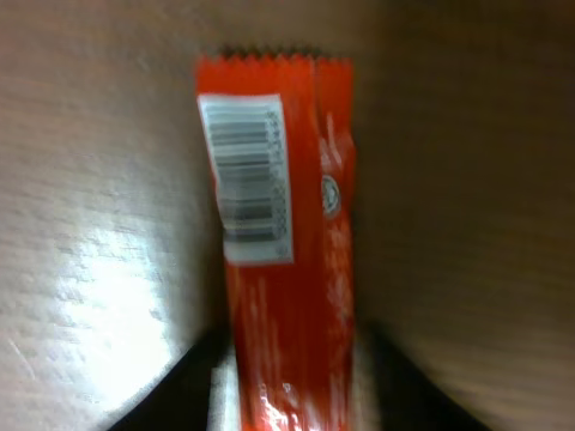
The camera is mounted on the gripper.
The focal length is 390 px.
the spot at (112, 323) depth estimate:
9.4 centimeters
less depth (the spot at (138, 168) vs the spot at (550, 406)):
The spot at (138, 168)
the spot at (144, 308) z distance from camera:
9.4 centimeters
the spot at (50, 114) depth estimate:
8.2 centimeters
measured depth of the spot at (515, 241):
9.7 centimeters
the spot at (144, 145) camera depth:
8.5 centimeters
